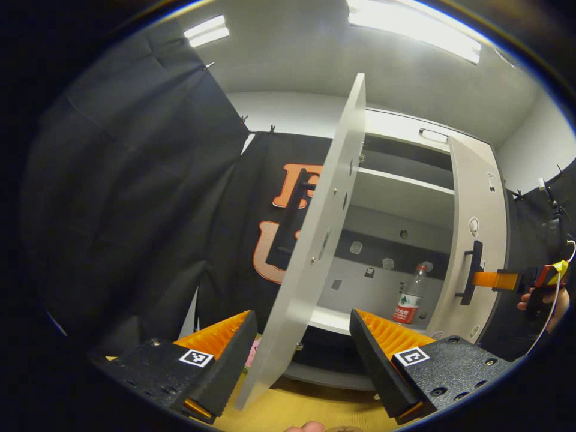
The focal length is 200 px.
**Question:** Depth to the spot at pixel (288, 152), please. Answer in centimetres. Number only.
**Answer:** 108.9

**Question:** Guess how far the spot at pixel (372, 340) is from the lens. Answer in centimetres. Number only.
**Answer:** 8.6

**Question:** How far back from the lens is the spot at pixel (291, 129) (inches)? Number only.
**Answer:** 53.5

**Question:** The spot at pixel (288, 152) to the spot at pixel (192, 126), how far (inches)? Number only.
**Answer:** 23.4

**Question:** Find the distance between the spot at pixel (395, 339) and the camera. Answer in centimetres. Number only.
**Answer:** 8.0

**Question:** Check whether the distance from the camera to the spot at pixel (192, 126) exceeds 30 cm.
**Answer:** yes

